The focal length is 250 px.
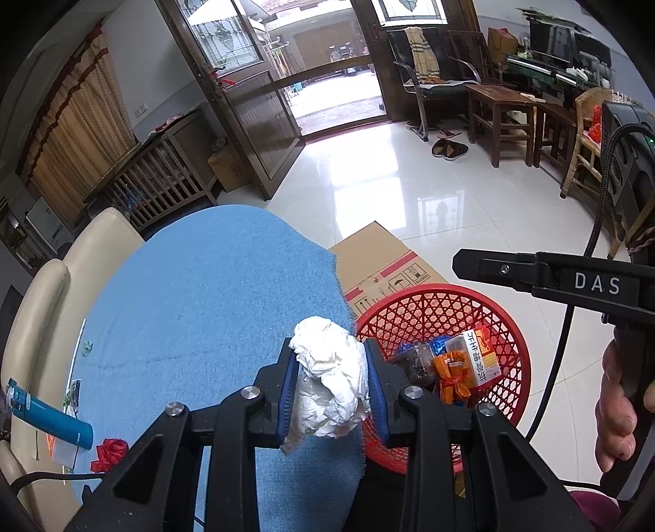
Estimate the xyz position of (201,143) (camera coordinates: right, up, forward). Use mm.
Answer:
(-1119, 1229, 1802)

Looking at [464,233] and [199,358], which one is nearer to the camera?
[199,358]

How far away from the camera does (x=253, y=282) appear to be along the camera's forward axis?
36.1cm

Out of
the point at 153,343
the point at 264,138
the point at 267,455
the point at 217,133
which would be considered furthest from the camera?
the point at 217,133

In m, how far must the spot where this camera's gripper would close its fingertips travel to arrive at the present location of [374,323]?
0.217

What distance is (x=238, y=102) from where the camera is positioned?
1291 mm

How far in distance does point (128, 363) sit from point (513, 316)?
44.32 inches

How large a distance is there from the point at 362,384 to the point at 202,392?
27.1cm

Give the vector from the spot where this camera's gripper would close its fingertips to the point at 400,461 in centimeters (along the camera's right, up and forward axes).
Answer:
(7.9, -15.7, 7.7)

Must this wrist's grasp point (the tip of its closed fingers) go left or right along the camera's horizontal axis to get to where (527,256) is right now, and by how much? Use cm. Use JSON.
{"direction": "right", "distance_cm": 9.6}

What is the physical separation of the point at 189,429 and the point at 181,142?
2.195 metres

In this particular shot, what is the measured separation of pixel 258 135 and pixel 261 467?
1893mm

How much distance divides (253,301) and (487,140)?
2.089 meters

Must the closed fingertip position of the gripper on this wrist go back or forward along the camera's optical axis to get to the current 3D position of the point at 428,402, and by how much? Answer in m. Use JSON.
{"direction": "back", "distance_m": 0.061}

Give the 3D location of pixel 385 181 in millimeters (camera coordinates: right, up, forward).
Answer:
(369, 631, 1475)

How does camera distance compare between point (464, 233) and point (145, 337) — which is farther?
point (464, 233)

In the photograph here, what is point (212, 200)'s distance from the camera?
195.4 cm

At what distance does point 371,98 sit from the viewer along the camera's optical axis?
231.3 centimetres

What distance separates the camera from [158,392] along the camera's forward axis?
29.1cm

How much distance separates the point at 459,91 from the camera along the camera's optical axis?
47.38 inches

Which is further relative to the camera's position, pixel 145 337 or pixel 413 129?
pixel 413 129

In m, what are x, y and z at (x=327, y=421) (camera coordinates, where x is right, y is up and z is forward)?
(0.000, -0.059, 0.093)

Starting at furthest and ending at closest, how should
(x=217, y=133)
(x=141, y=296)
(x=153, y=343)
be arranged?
(x=217, y=133), (x=141, y=296), (x=153, y=343)

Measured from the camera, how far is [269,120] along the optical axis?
65.69 inches

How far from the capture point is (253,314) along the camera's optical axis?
0.324 meters

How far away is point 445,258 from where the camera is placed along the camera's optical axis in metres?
1.001

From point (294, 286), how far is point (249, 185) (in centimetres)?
202.0
